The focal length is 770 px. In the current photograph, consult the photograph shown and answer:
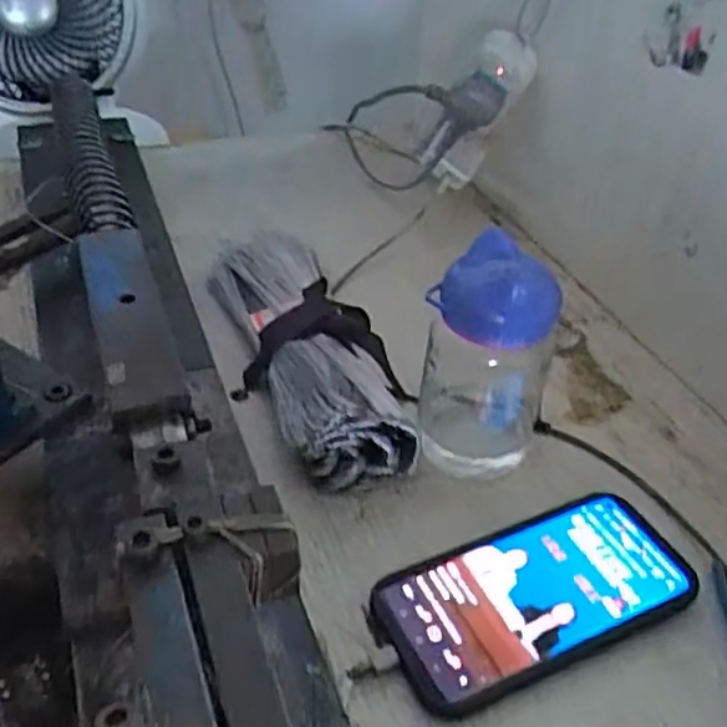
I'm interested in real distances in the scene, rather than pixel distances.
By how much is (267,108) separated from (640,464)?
3.471 feet

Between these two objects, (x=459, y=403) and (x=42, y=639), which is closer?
(x=42, y=639)

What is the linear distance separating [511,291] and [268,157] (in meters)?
0.46

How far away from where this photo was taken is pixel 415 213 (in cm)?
68.2

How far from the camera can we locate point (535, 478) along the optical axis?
0.46 m

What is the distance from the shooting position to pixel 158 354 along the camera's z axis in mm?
341

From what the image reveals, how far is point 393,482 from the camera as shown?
1.497 feet

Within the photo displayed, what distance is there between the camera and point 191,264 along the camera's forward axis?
0.64 m

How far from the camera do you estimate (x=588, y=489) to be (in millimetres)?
452

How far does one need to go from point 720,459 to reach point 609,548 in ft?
0.39

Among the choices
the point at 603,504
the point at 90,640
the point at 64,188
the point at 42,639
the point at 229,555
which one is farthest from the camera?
the point at 64,188

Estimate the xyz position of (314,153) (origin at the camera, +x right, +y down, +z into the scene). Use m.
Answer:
(-0.050, -0.213, 0.780)

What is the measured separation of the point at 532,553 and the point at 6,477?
0.29 meters

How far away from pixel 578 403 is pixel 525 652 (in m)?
0.20

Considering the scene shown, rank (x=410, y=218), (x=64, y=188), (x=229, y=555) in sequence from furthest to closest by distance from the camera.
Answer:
(x=410, y=218), (x=64, y=188), (x=229, y=555)

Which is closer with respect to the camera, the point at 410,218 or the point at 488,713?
the point at 488,713

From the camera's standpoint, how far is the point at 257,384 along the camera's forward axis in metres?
0.54

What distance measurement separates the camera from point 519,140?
2.102ft

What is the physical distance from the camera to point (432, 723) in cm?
35.3

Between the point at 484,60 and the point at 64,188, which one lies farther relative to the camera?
the point at 484,60

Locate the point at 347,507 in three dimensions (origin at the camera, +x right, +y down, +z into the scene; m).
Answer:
(-0.009, 0.084, 0.448)

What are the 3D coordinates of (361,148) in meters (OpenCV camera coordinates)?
(-0.002, -0.212, 0.758)

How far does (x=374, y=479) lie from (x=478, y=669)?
0.13 m
